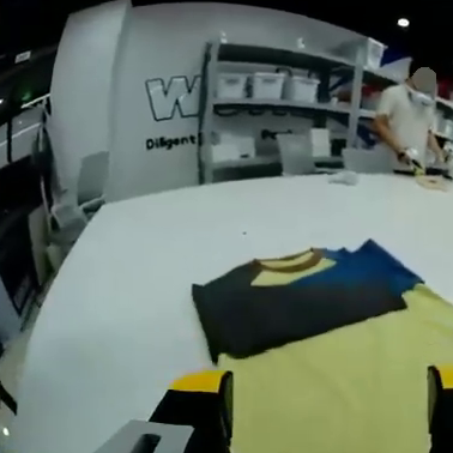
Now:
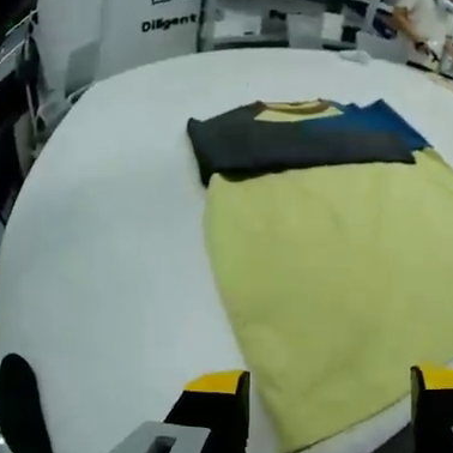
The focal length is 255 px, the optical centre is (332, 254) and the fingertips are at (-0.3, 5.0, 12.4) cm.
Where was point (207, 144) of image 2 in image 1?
[212, 318]
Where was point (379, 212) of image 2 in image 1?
[374, 374]
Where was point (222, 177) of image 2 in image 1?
[229, 356]
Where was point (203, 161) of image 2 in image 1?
[210, 336]
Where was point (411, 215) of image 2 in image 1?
[405, 368]
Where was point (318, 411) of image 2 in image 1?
out of view
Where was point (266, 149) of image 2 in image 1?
[266, 322]
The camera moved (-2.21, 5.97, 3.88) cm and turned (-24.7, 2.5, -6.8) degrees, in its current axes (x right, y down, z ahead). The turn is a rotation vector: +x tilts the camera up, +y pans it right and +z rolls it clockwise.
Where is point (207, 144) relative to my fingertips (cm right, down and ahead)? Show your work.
Same point in image 1: (212, 318)
Lens distortion: too large to triangulate
Estimated depth ≈ 24.7 cm
Right of the camera ≈ -14.2 cm
Down from the camera ≈ -12.6 cm
Offset = (right, down, depth) - fingertips = (-14.2, -12.6, 24.7) - (-0.3, 5.0, 12.4) = (-13.9, -17.6, 12.3) cm
Between the fingers? no
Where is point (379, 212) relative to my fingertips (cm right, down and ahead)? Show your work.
Same point in image 1: (374, 374)
Lens distortion: too large to triangulate
Estimated depth ≈ 25.2 cm
Right of the camera = (x - centre x) · depth / focal length = (379 - 332) · 25.2 / 255 = 4.6 cm
Down from the camera = (y - centre y) · depth / focal length = (212 - 254) · 25.2 / 255 = -4.2 cm
Offset = (right, down, depth) - fingertips = (4.6, -4.2, 25.2) - (-0.3, 5.0, 12.4) = (4.9, -9.2, 12.8) cm
Between the fingers? no
